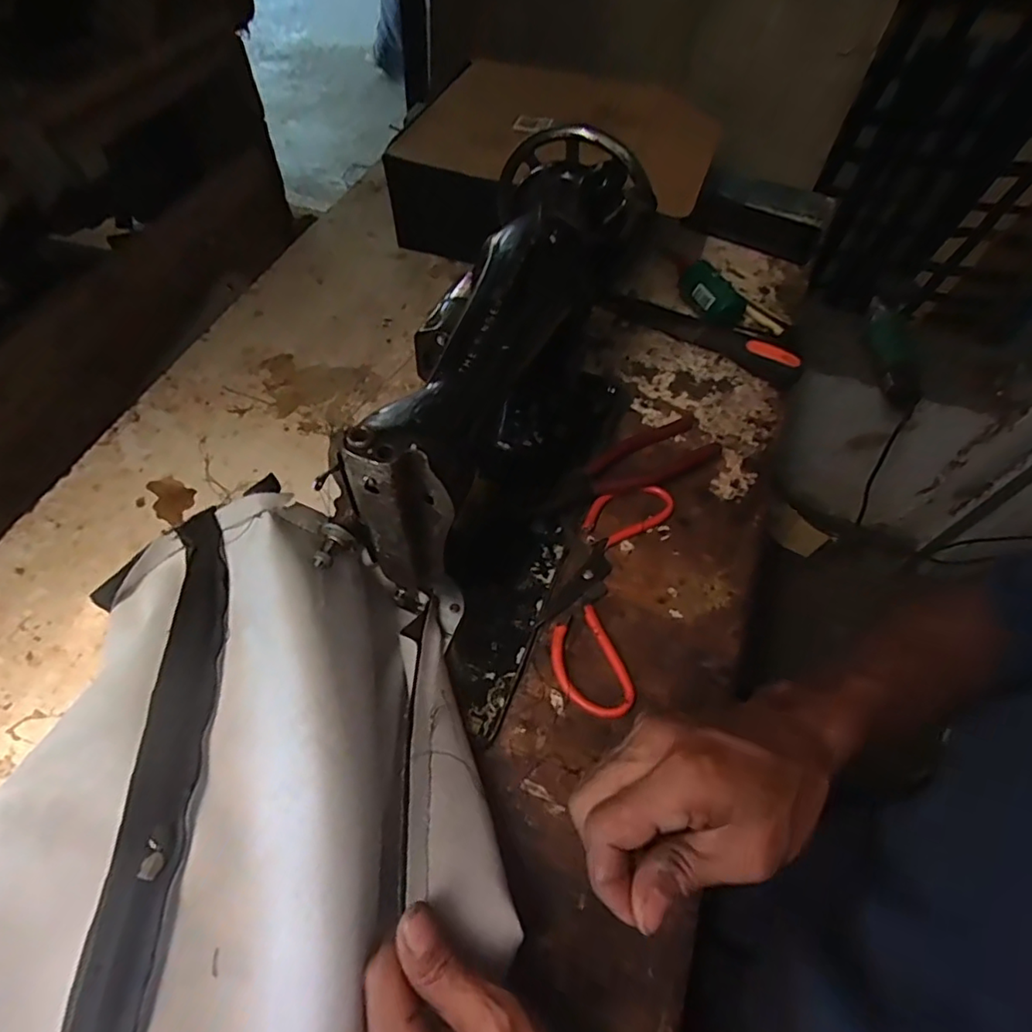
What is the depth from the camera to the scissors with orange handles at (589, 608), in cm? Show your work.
Edges: (644, 488), (598, 719)
True span across the view ≈ 18.7 cm
Span in the image = √((644 - 598)² + (719 - 488)²) = 236 px
Focal length ≈ 590 px
Depth = focal length · true span / span in the image = 590 · 18.7 / 236 = 46.8 cm
